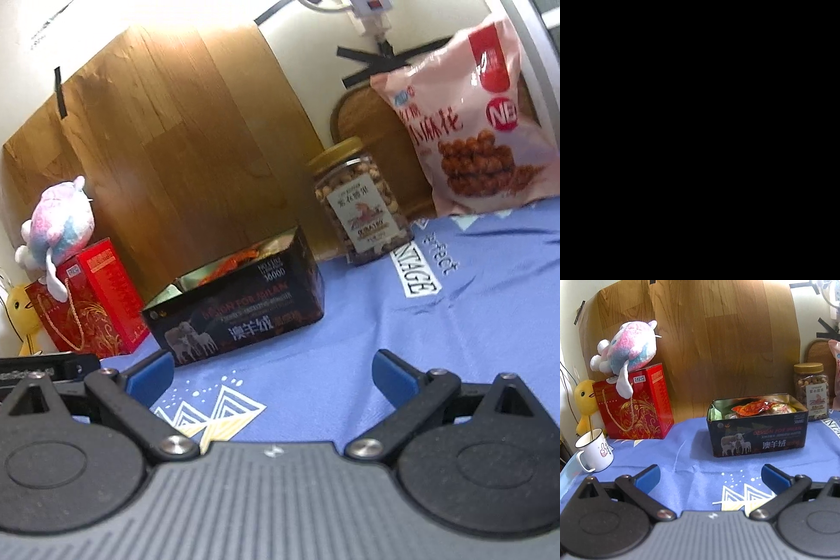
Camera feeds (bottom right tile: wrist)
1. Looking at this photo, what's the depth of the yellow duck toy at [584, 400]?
16.1 inches
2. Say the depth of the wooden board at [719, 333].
15.7 inches
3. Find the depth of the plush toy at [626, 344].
12.6 inches
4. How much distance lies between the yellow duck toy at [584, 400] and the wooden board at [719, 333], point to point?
17.7 inches
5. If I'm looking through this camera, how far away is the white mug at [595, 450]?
12.7 inches
